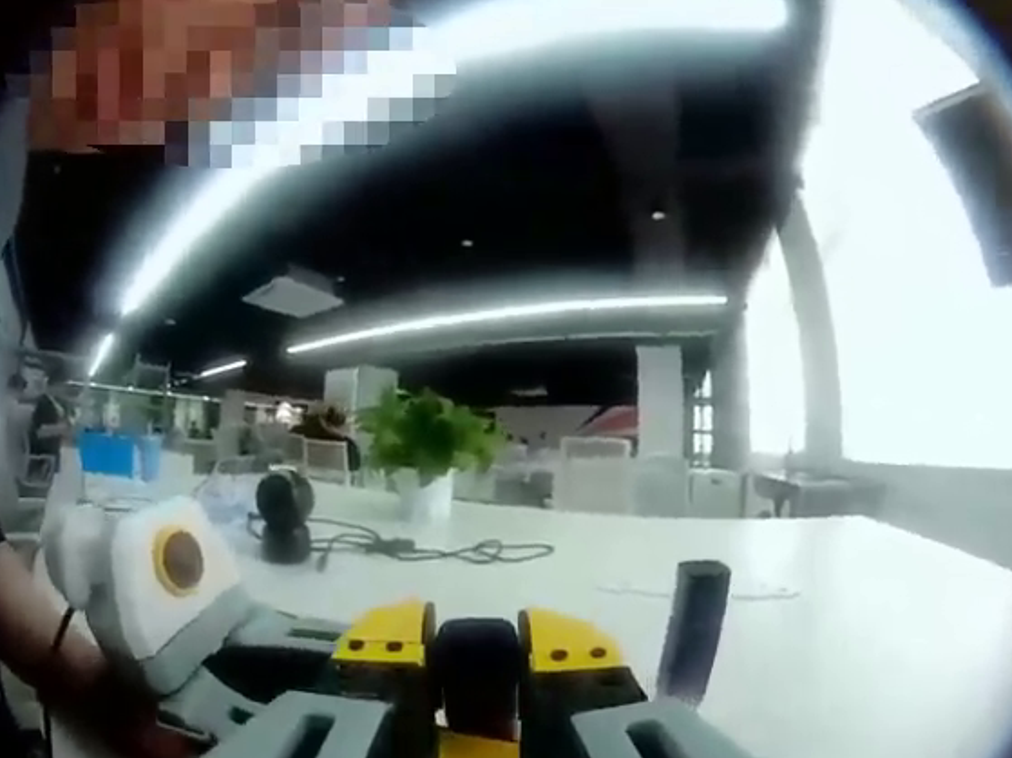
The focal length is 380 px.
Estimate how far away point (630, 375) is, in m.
4.92
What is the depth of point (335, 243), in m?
2.87
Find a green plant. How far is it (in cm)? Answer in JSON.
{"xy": [424, 431], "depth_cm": 85.8}
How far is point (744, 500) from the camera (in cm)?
219.1
